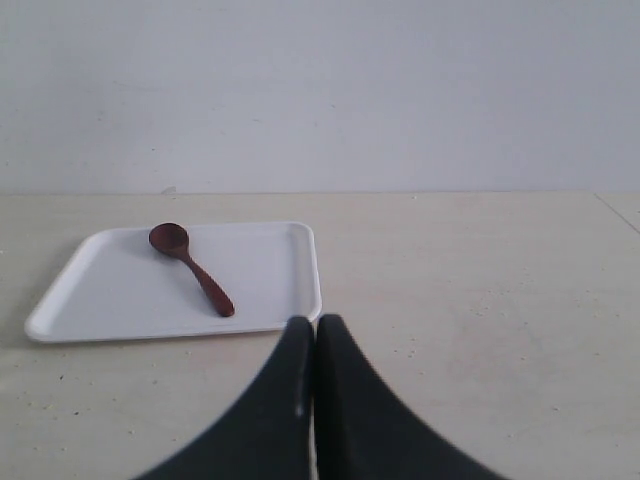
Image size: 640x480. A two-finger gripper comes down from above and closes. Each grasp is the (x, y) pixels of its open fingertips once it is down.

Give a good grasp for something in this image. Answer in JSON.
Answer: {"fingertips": [[179, 275], [209, 266]]}

